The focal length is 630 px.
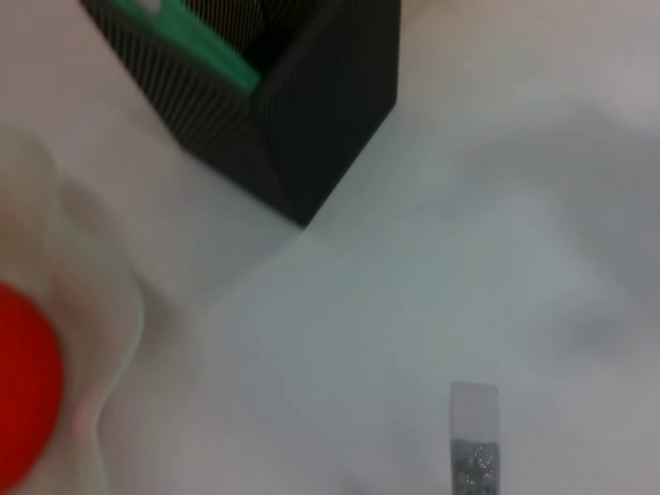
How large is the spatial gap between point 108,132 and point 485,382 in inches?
7.63

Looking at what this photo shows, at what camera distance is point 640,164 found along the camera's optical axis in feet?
0.849

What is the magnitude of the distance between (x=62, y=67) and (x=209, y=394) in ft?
0.549

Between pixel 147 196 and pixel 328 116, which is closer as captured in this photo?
pixel 328 116

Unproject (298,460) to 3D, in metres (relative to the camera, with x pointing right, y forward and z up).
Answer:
(-0.009, 0.241, -0.081)

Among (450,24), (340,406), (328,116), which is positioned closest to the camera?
(328,116)

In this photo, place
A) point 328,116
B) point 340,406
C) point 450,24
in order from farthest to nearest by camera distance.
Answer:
point 450,24
point 340,406
point 328,116

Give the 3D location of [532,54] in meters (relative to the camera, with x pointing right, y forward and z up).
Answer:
(0.091, 0.275, 0.085)

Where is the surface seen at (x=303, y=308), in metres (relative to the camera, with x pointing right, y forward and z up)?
(-0.008, 0.256, -0.024)

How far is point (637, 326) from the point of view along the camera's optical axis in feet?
0.797

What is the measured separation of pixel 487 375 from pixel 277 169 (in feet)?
0.374

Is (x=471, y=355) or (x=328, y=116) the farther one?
(x=471, y=355)

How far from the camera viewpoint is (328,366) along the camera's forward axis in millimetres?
249

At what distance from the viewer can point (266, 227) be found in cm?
26.6

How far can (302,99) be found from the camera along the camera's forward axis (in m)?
0.186

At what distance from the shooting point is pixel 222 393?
25.0 centimetres

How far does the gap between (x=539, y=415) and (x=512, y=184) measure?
92 millimetres

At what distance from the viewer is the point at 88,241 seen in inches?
9.14

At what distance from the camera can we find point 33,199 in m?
0.234

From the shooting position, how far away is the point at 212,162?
0.853ft

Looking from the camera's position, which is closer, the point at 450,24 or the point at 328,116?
the point at 328,116

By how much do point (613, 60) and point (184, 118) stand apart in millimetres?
183

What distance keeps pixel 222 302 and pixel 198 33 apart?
107 mm
